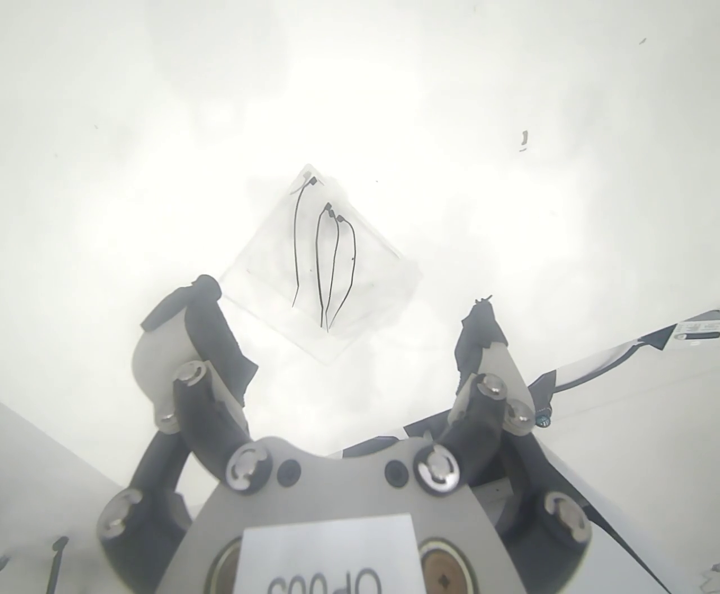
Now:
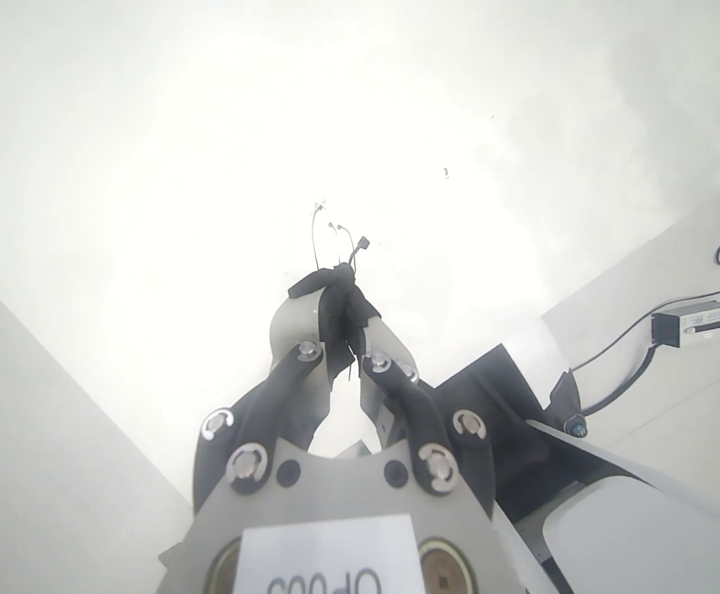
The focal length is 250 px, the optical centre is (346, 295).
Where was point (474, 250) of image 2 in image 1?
[523, 274]
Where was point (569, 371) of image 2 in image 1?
[555, 370]
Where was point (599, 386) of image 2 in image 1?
[572, 372]
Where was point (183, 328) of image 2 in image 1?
[97, 321]
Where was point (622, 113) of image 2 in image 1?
out of view
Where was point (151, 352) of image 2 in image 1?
[57, 345]
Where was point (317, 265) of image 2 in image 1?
[293, 264]
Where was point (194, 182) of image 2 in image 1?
[81, 88]
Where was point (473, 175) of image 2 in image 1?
[565, 157]
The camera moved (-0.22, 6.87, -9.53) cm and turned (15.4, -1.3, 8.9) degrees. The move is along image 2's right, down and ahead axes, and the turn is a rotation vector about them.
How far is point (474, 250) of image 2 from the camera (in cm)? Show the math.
In image 1: (523, 274)
Lens distortion: small
Corrected for the turn = (523, 274) rotated by (-15.4, 1.3, -8.9) degrees = (531, 313)
Parallax in y = 313 - 250 = 63 px
Pixels from centre = 313 - 295 = 18 px
Depth = (focal length * move down - pixels from centre * move ahead) / parallax = (250 * 6.87 - 18 * (-9.53)) / 63 = (1717.5 - (-171.54)) / 63 = 1889.04 / 63 = 30.0 cm
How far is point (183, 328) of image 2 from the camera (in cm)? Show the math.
In image 1: (97, 321)
Lens distortion: small
Corrected for the turn = (97, 321) rotated by (-15.4, 1.3, -8.9) degrees = (99, 433)
Parallax in y = 433 - 328 = 105 px
Pixels from centre = 433 - 295 = 138 px
Depth = (focal length * move down - pixels from centre * move ahead) / parallax = (250 * 6.87 - 138 * (-9.53)) / 105 = (1717.5 - (-1315.14)) / 105 = 3032.64 / 105 = 28.9 cm
